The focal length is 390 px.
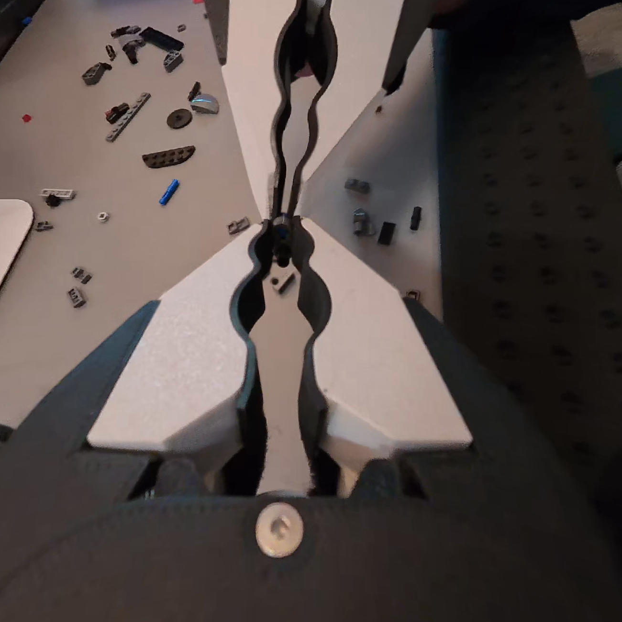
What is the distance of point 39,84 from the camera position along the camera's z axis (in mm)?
377

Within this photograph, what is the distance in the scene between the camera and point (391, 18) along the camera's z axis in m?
0.124

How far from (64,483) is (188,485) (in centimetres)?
1.9

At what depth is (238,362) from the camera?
79 millimetres

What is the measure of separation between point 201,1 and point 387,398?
0.509m

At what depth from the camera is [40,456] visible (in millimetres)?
61

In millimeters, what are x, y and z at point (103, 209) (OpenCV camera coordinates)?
(-176, -87, 299)

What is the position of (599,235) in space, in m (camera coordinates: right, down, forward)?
(0.155, -0.044, 0.219)

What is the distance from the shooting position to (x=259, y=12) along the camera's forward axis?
0.122 metres

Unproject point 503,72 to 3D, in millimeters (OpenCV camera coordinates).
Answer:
(137, -175, 269)

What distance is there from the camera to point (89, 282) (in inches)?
10.83

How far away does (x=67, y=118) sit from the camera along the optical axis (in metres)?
0.348

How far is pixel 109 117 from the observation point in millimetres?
331

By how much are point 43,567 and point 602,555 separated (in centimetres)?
7.0

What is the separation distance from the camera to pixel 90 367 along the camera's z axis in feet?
0.246
